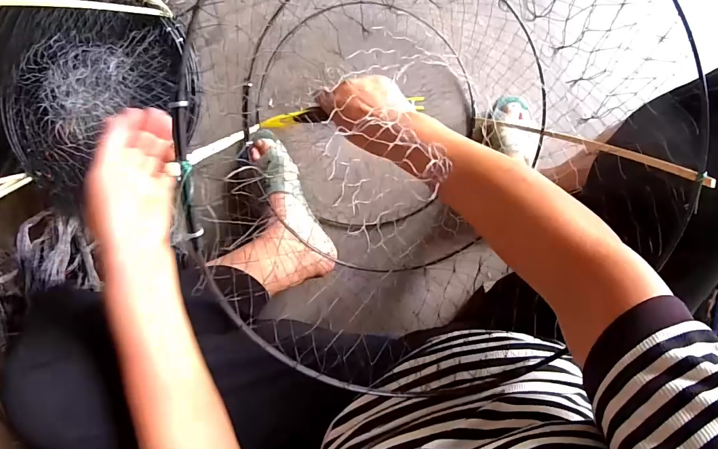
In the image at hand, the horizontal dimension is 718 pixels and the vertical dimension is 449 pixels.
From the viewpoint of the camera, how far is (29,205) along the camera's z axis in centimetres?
57.2

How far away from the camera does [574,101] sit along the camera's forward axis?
358 mm

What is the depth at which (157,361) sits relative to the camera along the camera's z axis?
26.3cm

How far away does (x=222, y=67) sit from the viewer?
579mm

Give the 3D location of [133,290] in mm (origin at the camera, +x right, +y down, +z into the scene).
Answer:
(-166, 46, 273)

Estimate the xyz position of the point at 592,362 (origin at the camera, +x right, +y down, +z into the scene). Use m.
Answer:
(0.133, 0.074, 0.199)

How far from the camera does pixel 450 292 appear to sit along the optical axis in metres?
0.605

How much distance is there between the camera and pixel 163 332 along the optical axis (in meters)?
0.273

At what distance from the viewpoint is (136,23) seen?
1.577 ft

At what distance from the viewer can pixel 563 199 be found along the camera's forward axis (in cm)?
25.6

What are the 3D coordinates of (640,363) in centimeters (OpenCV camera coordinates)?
(14.1, 6.4, 16.5)

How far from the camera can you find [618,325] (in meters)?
0.187
